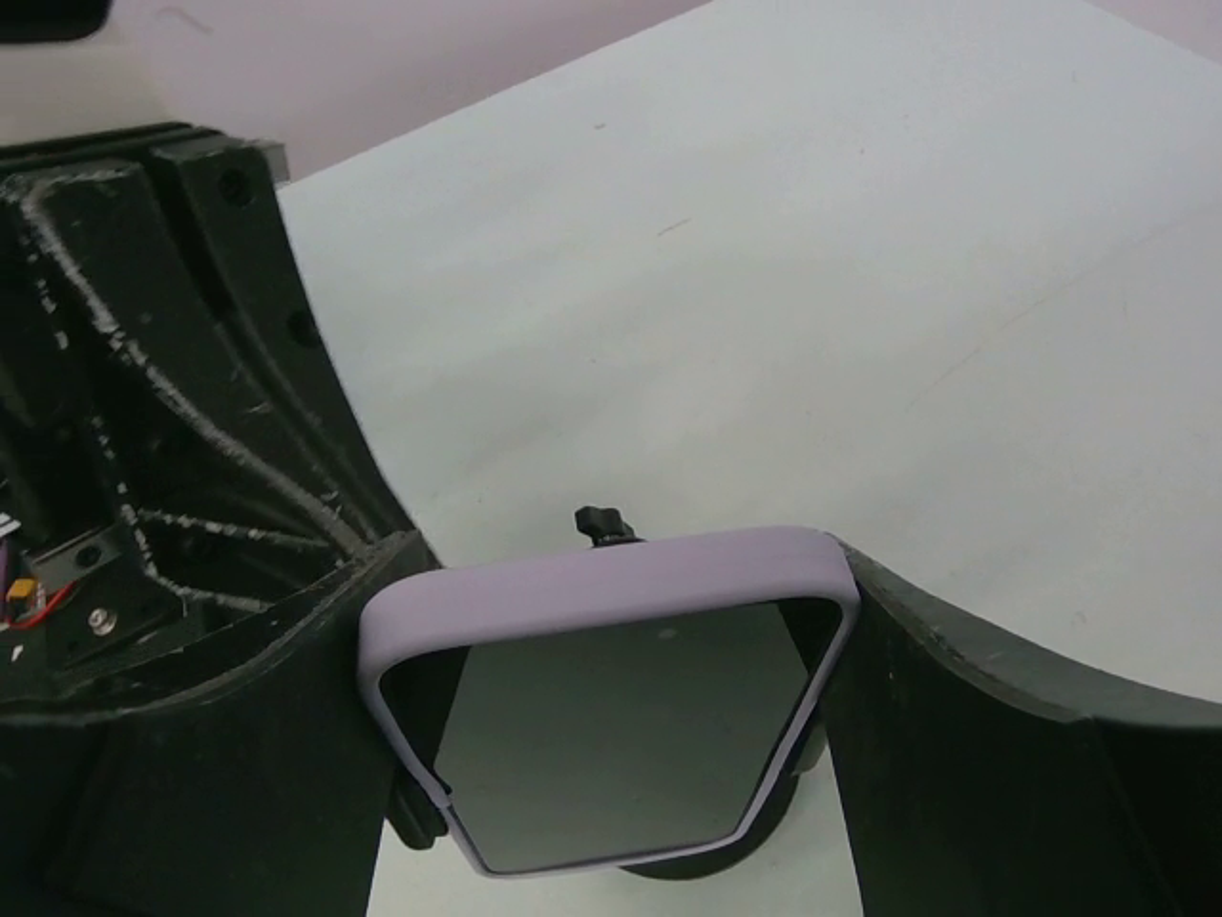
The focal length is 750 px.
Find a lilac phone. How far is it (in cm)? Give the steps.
Position in the image: (596, 707)
Edges: (389, 738), (827, 675)
Apparent size = √((827 - 389)² + (738 - 675)²) = 443 px
Physical size ≈ 6.9 cm
Distance from the camera = focal length × physical size / apparent size = 750 × 6.9 / 443 = 11.7 cm
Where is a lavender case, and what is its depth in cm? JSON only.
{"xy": [443, 610], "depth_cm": 9.5}
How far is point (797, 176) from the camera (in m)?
0.515
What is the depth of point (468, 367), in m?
0.469
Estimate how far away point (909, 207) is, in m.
0.481
